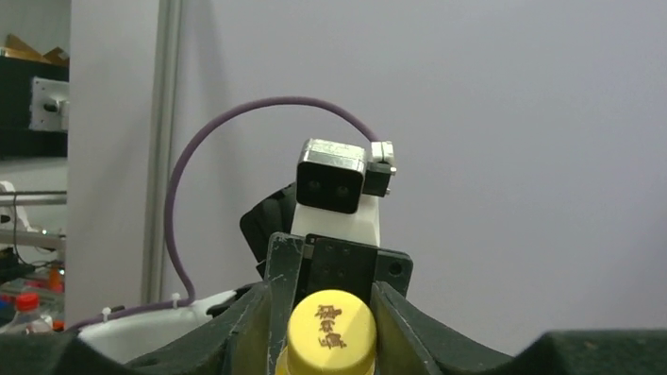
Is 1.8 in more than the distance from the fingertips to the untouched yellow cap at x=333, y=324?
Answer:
yes
